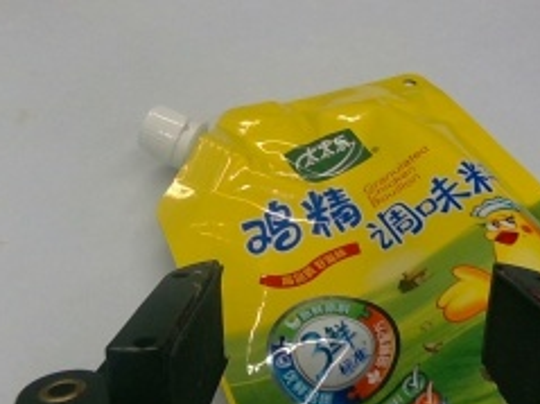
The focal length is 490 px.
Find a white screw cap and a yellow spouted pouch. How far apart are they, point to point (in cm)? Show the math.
White screw cap: at (168, 134), depth ≈ 19.3 cm
Yellow spouted pouch: at (355, 199), depth ≈ 19.2 cm
Difference across the image ≈ 7.8 cm
Depth difference = 19.3 - 19.2 = 0.1 cm
Total distance = sqrt(difference across the image^2 + depth difference^2) = sqrt(7.8^2 + 0.1^2) = 7.8 cm
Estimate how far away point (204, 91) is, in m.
0.234
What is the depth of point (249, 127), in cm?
20.7
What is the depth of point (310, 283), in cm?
16.9
